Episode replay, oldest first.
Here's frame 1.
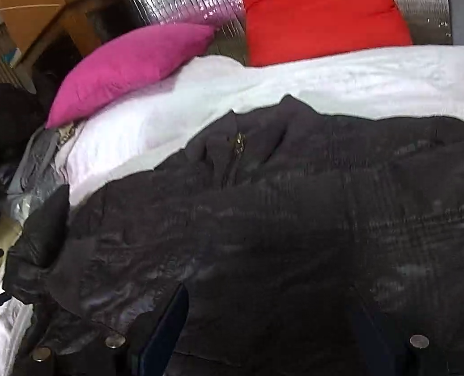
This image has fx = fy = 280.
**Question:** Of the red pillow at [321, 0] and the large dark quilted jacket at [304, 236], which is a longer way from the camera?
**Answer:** The red pillow.

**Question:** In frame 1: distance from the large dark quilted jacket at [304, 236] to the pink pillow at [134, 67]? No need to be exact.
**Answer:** 482 mm.

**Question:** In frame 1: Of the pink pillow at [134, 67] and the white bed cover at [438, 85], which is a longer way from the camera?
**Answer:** The pink pillow.

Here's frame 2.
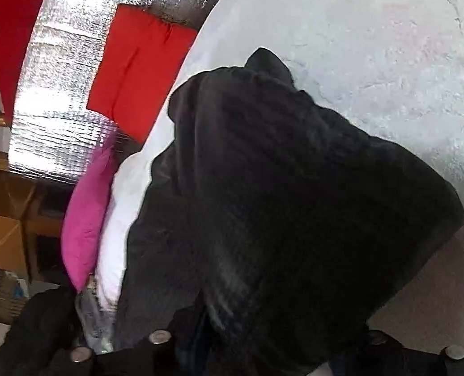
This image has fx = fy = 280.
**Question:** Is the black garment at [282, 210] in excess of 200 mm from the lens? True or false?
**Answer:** False.

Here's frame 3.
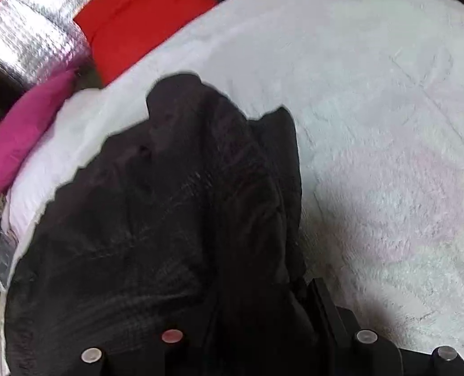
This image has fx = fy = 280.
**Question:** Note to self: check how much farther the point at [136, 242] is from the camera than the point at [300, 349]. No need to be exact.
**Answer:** 77 mm.

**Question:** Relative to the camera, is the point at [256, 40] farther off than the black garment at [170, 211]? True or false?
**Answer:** True.

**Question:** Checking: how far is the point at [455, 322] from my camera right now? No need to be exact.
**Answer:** 95 mm.

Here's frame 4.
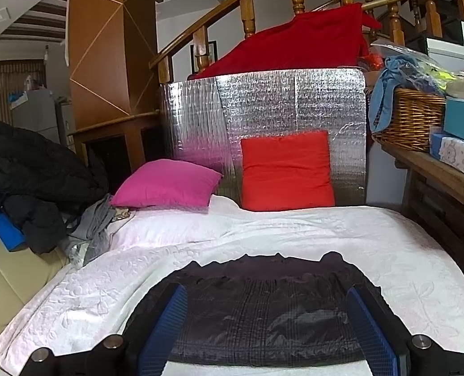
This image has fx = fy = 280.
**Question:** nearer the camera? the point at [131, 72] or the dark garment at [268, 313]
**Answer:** The dark garment at [268, 313].

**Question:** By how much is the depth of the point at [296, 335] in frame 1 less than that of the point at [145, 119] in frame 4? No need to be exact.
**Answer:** 1178 mm.

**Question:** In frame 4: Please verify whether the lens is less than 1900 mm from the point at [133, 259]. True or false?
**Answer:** True.

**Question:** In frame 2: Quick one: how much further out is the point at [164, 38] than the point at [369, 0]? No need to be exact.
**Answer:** 587 mm.

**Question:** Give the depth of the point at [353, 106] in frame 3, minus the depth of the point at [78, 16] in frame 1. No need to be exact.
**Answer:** -464 mm.

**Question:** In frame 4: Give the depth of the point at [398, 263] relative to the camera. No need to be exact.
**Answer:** 637 mm.

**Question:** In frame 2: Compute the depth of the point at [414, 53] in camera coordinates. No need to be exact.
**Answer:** 112 mm.

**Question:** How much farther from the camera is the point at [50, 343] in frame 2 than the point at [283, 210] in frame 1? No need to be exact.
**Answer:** 482 mm.

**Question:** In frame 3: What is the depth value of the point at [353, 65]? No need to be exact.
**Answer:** 216 mm.

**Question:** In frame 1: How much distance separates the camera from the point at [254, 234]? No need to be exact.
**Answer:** 192 mm.

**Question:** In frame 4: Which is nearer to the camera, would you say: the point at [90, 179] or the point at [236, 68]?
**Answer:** The point at [90, 179].

